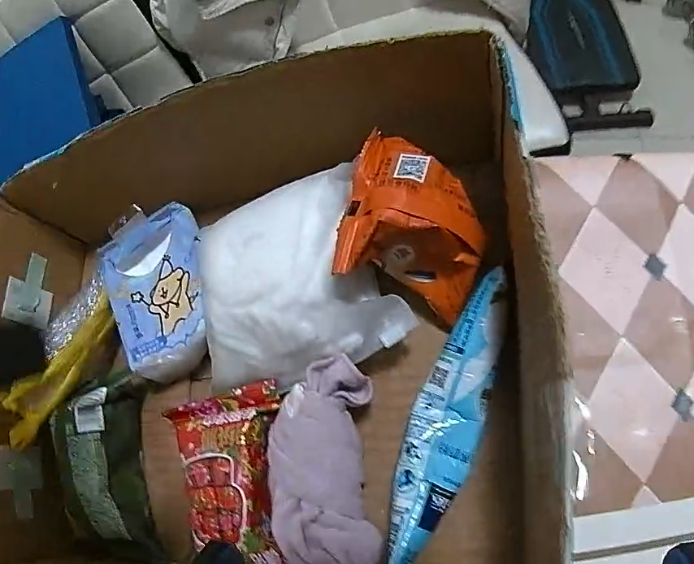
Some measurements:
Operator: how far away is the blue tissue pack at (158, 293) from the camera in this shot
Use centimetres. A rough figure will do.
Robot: 29 cm
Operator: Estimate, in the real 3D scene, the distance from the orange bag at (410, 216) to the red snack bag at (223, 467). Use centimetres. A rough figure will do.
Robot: 15 cm
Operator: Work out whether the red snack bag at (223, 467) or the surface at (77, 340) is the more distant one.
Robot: the surface at (77, 340)
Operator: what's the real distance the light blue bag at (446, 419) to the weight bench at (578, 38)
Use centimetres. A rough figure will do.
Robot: 113 cm
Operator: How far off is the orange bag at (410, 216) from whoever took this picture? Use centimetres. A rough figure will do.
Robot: 21 cm
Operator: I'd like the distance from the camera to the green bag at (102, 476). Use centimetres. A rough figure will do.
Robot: 25 cm
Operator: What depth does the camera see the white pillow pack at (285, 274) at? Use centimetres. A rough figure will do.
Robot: 23 cm
